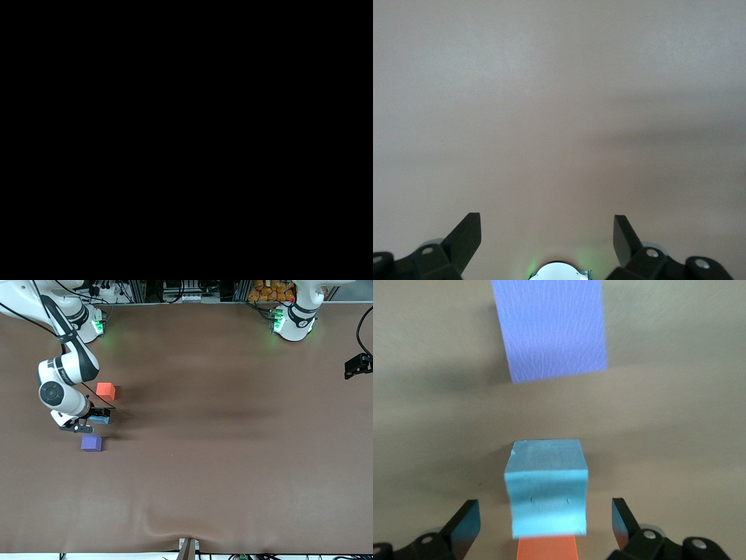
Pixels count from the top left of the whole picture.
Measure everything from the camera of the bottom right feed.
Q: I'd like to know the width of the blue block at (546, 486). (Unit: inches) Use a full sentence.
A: The estimated width of the blue block at (546, 486) is 2.2 in.
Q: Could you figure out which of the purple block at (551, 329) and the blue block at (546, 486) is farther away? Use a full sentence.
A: Of the purple block at (551, 329) and the blue block at (546, 486), the one sitting further away is the blue block.
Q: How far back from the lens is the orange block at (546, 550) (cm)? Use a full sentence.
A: The camera is separated from the orange block at (546, 550) by 23.3 cm.
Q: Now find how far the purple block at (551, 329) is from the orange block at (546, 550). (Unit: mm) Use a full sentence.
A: Measured in 3D, the distance from the orange block at (546, 550) to the purple block at (551, 329) is 216 mm.
